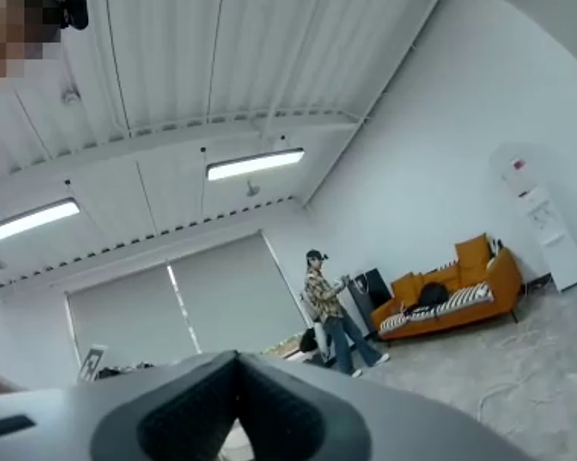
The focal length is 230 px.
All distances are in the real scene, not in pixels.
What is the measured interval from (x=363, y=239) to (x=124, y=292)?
3858 mm

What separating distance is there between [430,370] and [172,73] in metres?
3.257

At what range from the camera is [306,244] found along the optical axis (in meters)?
4.356

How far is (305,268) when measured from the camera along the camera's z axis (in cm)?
410.8

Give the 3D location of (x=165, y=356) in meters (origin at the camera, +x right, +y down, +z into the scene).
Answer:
(-1.707, 1.823, 2.688)

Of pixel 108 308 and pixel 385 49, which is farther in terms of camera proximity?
pixel 108 308

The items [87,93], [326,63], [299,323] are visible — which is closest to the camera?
[87,93]

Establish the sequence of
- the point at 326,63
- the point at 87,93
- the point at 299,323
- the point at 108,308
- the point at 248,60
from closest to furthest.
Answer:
the point at 87,93 → the point at 248,60 → the point at 326,63 → the point at 108,308 → the point at 299,323

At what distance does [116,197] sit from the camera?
2.089m

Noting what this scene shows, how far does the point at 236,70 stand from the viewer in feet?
5.624

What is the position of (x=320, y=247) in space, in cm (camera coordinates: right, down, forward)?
(61.2, 31.5, 441.0)

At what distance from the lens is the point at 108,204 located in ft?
6.907

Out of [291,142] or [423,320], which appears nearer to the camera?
[423,320]

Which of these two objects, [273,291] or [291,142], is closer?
[291,142]

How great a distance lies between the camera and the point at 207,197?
10.022 feet

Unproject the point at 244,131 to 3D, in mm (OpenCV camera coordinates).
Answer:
(-413, -991, 2166)

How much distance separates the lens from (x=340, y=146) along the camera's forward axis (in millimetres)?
3357

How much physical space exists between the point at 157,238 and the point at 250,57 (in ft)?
9.306

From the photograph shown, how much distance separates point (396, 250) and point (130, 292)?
4009 mm

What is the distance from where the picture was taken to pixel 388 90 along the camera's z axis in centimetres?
263.0

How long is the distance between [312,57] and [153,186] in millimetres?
2159

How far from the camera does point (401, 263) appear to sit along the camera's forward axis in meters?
3.202

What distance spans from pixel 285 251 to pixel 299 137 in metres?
2.018
